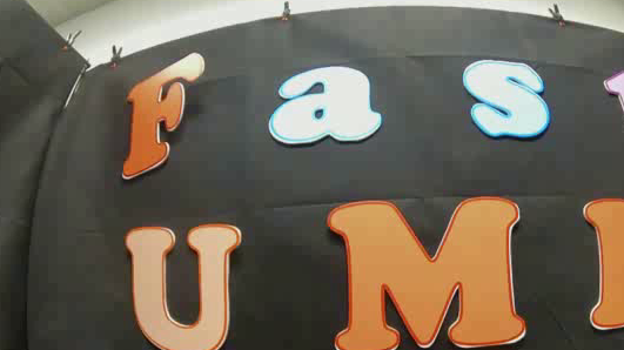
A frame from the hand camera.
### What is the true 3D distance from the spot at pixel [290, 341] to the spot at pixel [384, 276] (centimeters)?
26.1 centimeters

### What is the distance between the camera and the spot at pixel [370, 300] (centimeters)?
72.9 centimeters

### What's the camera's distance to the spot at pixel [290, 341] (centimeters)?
73.2 centimeters

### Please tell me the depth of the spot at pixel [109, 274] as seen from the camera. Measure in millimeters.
857 millimeters

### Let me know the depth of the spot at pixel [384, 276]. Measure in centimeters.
74.4 centimeters

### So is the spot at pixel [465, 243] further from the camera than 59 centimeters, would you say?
Yes

